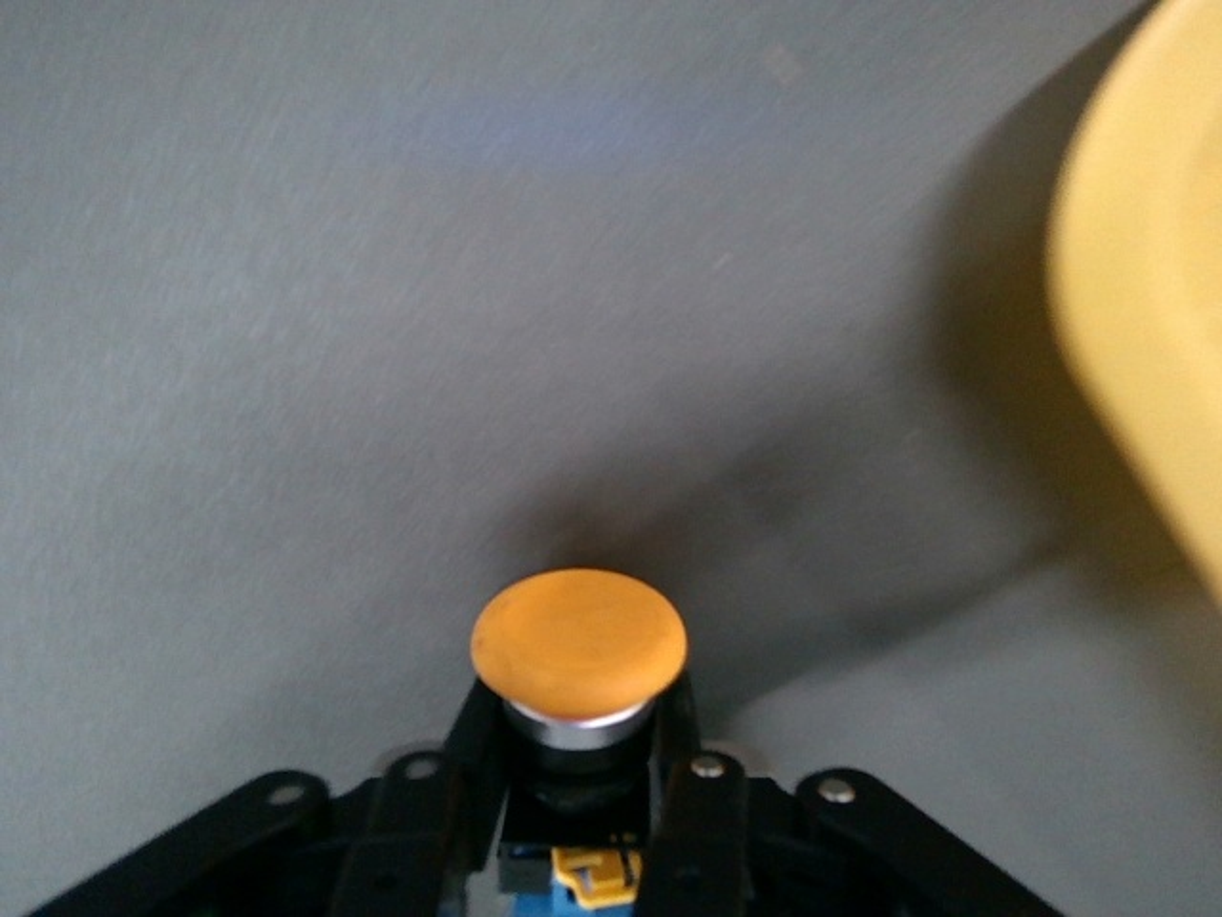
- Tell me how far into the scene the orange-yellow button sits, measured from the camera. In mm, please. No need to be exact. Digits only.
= 133
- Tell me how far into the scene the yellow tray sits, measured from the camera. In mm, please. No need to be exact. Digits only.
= 96
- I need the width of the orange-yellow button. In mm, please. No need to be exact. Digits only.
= 39
